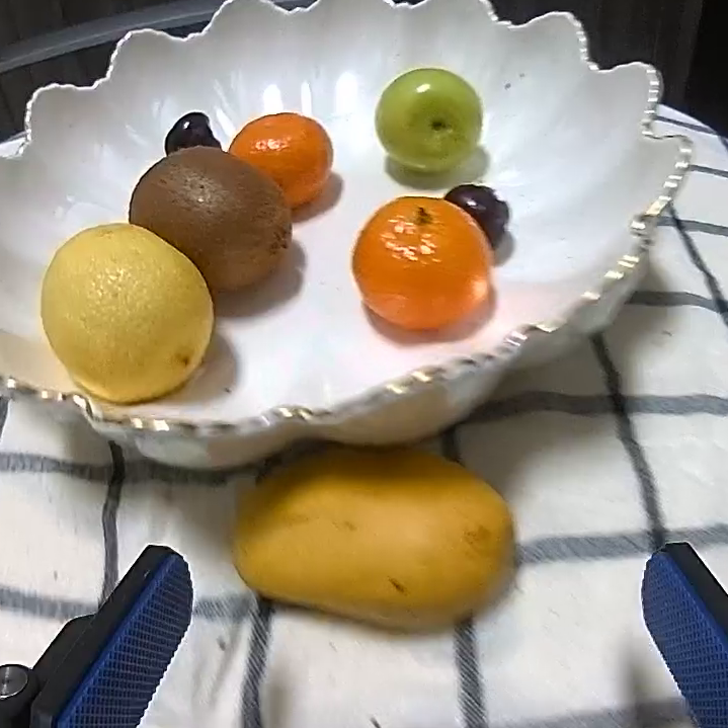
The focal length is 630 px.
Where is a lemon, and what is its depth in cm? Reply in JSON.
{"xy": [128, 316], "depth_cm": 16.7}
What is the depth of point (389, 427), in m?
0.152
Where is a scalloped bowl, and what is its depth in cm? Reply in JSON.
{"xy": [583, 165], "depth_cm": 24.4}
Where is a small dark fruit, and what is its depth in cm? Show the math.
Position in the image: (476, 201)
Opposite edges: (460, 185), (505, 231)
Apparent span = √((505 - 460)² + (231 - 185)²) = 64 px
Actual span ≈ 2.5 cm
Distance from the camera = focal length × actual span / apparent span = 630 × 2.5 / 64 = 24.6 cm
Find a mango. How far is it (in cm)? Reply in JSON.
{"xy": [397, 540], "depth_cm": 14.7}
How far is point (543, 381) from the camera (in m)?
0.216
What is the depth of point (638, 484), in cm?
18.9
